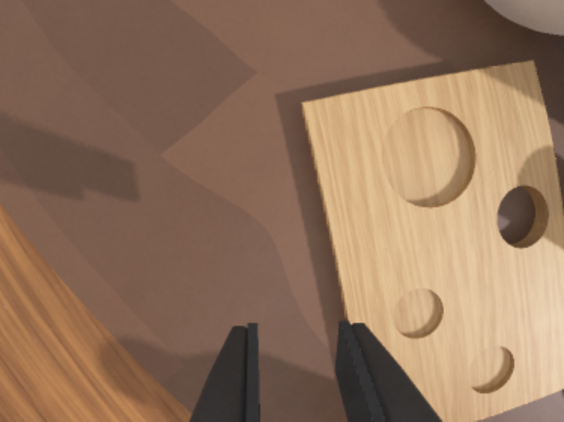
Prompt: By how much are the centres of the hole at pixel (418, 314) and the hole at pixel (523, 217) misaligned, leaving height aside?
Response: 6 cm

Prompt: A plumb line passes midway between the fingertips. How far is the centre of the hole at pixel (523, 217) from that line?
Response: 10 cm

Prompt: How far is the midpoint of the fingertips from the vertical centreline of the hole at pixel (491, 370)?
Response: 10 cm

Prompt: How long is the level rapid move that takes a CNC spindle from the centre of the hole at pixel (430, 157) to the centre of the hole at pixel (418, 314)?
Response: 6 cm

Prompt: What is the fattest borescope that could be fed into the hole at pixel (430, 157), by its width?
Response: 4 cm

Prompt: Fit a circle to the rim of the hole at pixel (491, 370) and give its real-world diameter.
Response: 2 cm

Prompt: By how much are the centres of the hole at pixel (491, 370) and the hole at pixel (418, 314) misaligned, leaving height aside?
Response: 5 cm

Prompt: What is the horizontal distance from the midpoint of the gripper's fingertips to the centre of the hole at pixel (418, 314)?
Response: 5 cm

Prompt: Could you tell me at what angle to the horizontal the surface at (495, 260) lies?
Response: 0°

